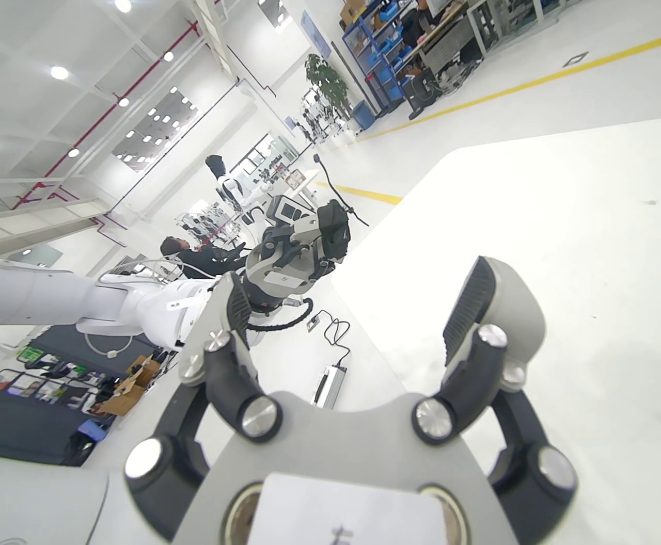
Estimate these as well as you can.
Question: How long would a straight line from point <613, 296> to point <301, 240> be?
a: 0.09 metres
b: 0.36 metres
c: 0.23 metres
d: 0.15 metres
Answer: b: 0.36 metres

Question: Find the distance between point <295, 174> and the camera.
a: 0.69 metres
b: 5.75 metres
c: 1.39 metres
d: 2.83 metres
Answer: d: 2.83 metres

Question: Is the camera more than 2 metres away from point <249, 26>?
a: No
b: Yes
Answer: b: Yes

Question: Give the depth of point <613, 296> relative to the camera.
a: 0.13 metres
b: 0.38 metres
c: 0.19 metres
d: 0.27 metres
Answer: d: 0.27 metres

Question: Guess how far point <140, 77> is from the lens.
a: 8.34 metres
b: 13.36 metres
c: 5.20 metres
Answer: c: 5.20 metres

Question: Camera-wise, point <301, 240> or point <293, 184>, which is closer?
a: point <301, 240>
b: point <293, 184>
Answer: a: point <301, 240>

